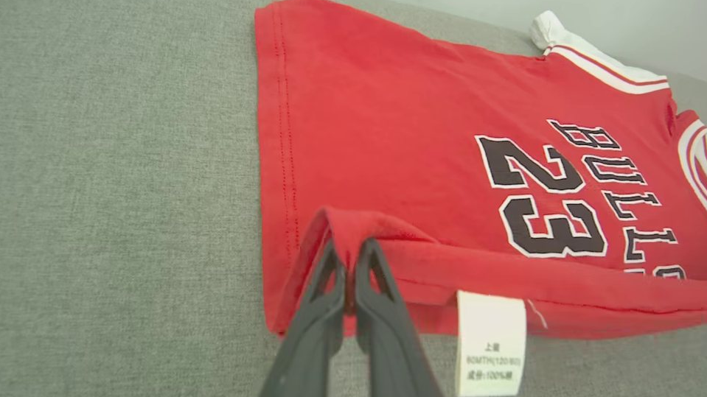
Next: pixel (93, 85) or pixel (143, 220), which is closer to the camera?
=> Going with pixel (143, 220).
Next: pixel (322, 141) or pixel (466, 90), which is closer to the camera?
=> Going with pixel (322, 141).
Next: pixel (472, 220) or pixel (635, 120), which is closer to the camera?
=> Going with pixel (472, 220).
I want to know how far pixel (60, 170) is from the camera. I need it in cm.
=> 16.0 centimetres or so.
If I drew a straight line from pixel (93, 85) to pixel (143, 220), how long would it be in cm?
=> Around 8.6 centimetres, point to point.
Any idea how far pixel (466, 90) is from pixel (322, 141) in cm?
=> Estimated: 12.5 centimetres.
